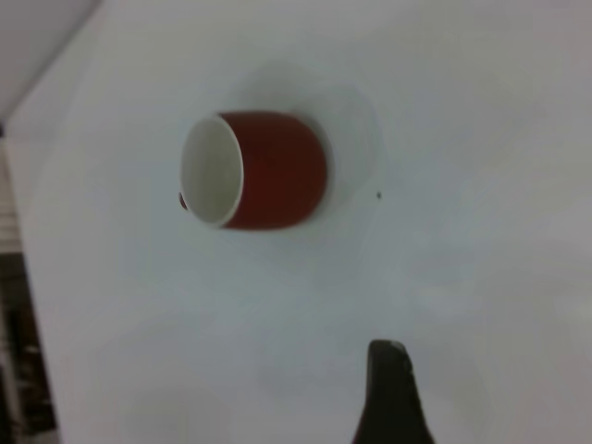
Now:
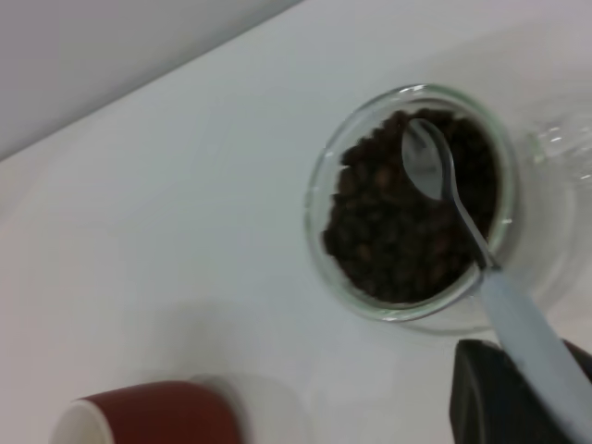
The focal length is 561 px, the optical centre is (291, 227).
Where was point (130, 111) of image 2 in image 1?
out of view
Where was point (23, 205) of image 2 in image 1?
[91, 87]
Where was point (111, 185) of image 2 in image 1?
[162, 26]
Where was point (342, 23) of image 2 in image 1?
out of view
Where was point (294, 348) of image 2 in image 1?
[344, 55]
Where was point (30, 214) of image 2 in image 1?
[99, 89]
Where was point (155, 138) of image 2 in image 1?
out of view
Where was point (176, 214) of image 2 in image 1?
[223, 15]
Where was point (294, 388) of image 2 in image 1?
[351, 82]
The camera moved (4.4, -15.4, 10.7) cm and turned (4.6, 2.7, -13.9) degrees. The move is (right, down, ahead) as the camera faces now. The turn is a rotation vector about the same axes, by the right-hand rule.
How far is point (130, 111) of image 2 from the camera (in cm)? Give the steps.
Same point in image 1: out of view, so can't triangulate
Depth by eye ≈ 49.0 cm
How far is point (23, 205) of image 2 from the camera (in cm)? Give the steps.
Same point in image 1: (91, 87)
Lens distortion: small
With the camera's turn undone = (91, 87) rotated by (-4.6, -2.7, 13.9) degrees = (100, 85)
Disparity in y = 85 − 205 = -120 px
Pixels from centre = 85 − 227 = -142 px
Depth = (focal length × move down − pixels from centre × move ahead) / disparity = (561 × (-15.4) − (-142) × 10.7) / (-120) = (-8639.4 − (-1519.4)) / (-120) = -7120 / (-120) = 59.3 cm
